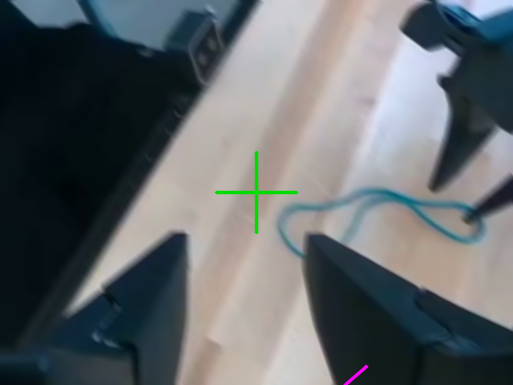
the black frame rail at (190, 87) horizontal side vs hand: Left.
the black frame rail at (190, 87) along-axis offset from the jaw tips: 292mm.
